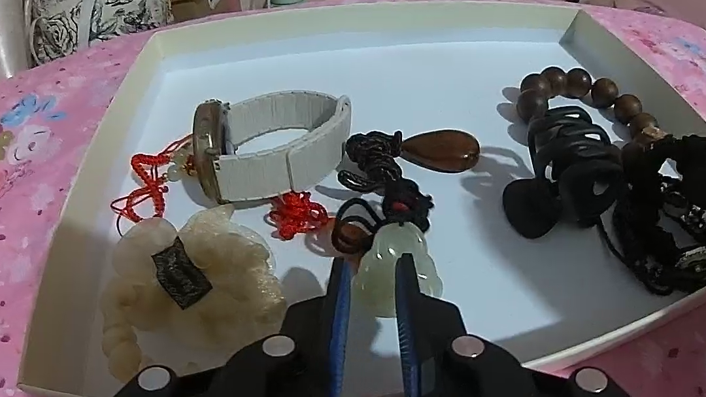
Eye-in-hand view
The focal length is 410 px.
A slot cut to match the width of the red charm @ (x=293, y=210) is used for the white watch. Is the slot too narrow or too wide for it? Too narrow
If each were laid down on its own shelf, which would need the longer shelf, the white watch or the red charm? The white watch
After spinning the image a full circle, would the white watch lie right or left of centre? Left
